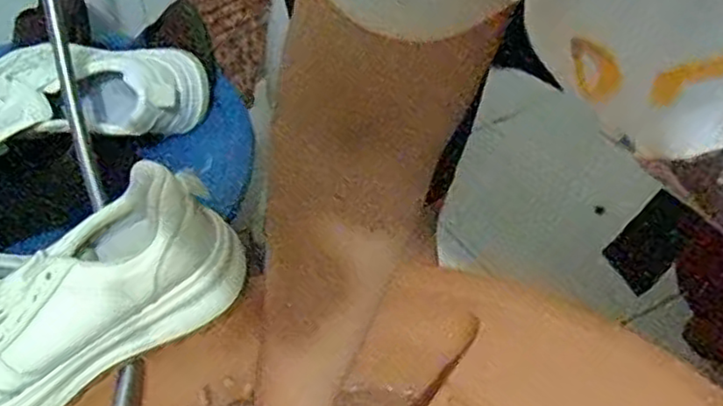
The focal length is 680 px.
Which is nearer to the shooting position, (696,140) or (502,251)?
(696,140)

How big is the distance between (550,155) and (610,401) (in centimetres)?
16.1

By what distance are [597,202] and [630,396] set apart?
12.5 centimetres

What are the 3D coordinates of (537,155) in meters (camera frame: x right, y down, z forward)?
(0.115, -0.032, 0.478)

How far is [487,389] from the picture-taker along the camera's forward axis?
470 millimetres

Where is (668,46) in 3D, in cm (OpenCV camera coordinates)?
(7.9, -4.1, 19.3)

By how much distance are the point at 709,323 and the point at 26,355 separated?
417 millimetres

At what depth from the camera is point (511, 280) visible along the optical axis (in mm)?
486

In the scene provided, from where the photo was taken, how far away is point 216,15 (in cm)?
84.0

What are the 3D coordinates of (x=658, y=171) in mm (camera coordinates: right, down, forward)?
(91, -10, 229)

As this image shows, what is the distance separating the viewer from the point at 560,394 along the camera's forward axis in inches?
18.32

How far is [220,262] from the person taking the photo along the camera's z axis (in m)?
0.43

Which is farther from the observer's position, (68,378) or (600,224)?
(600,224)

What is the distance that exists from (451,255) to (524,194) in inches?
2.49

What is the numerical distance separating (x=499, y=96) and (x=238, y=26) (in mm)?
491

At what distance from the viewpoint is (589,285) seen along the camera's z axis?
47.9cm

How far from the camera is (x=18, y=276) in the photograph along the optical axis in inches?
16.79

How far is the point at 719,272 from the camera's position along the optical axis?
1.528ft

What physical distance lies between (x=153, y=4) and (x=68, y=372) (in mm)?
721

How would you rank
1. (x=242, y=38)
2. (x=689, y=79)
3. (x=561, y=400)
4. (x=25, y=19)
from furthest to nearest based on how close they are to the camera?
1. (x=242, y=38)
2. (x=25, y=19)
3. (x=561, y=400)
4. (x=689, y=79)

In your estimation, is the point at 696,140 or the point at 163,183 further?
the point at 163,183

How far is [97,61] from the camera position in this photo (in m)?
0.62

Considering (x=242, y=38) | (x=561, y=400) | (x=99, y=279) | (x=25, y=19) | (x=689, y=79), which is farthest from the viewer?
(x=242, y=38)
